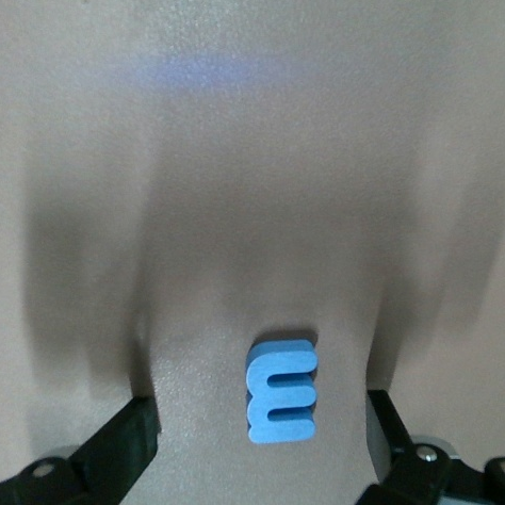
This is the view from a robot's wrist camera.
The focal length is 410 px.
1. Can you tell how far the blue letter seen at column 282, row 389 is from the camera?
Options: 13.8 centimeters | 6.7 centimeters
13.8 centimeters
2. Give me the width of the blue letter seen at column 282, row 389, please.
2.3 centimeters
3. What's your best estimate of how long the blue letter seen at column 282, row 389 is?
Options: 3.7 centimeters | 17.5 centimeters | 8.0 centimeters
3.7 centimeters
